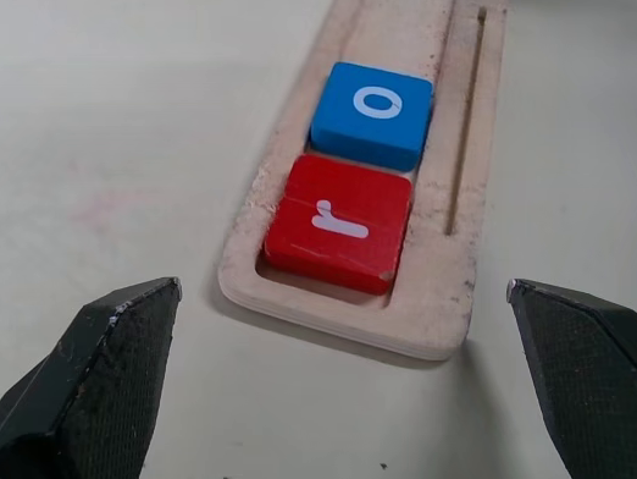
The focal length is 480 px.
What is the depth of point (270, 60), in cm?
16.5
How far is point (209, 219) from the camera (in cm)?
13.0
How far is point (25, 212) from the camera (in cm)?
13.0
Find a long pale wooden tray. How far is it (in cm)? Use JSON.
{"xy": [430, 23], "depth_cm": 17.5}
